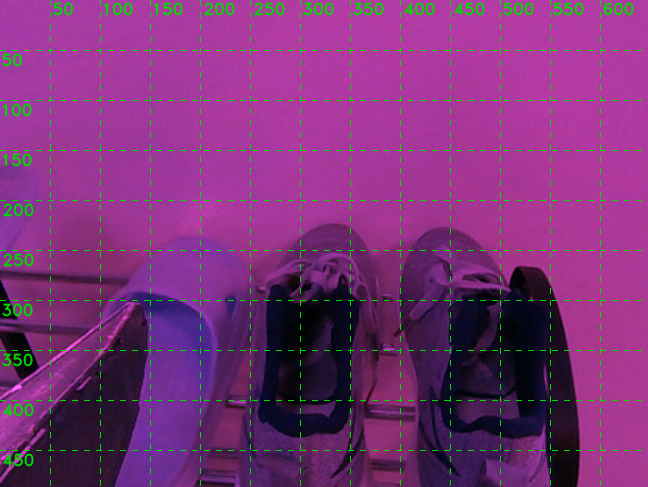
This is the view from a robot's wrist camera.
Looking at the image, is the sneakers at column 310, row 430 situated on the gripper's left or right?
left
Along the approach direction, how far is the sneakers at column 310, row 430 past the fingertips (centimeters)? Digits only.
14.2
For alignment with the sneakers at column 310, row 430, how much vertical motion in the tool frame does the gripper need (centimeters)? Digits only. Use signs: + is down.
20.4
